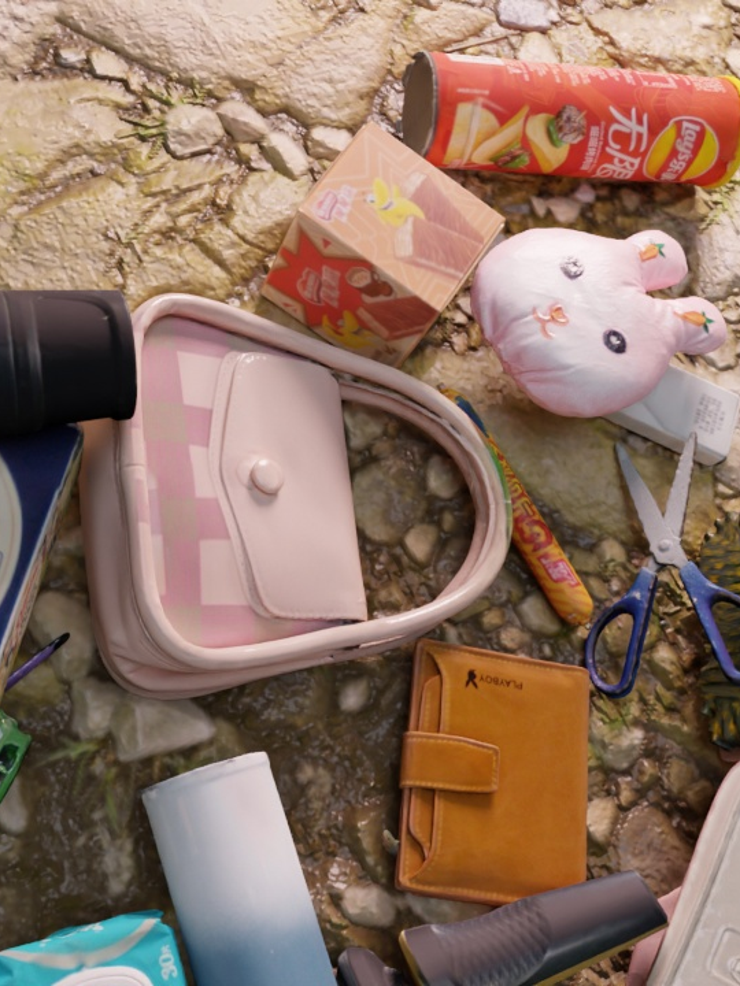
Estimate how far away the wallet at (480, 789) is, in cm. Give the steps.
Edge pixels: (492, 651), (492, 906)
Actual span ≈ 13.3 cm
Span in pixels = 906 - 651 = 255 px
Focal length ≈ 1260 px
Depth = focal length × actual span / span in pixels = 1260 × 13.3 / 255 = 65.7 cm
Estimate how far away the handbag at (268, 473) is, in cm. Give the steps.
Edge pixels: (81, 495), (506, 495)
Actual span ≈ 22.4 cm
Span in pixels = 506 - 81 = 425 px
Depth = focal length × actual span / span in pixels = 1260 × 22.4 / 425 = 66.4 cm
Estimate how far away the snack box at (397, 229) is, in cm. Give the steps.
Edge pixels: (438, 168), (316, 335)
Actual span ≈ 11.6 cm
Span in pixels = √((438 - 316)² + (335 - 168)²) = 207 px
Depth = focal length × actual span / span in pixels = 1260 × 11.6 / 207 = 70.6 cm
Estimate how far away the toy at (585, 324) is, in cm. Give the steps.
Edge pixels: (477, 322), (726, 322)
Actual span ≈ 14.5 cm
Span in pixels = 726 - 477 = 249 px
Depth = focal length × actual span / span in pixels = 1260 × 14.5 / 249 = 73.4 cm
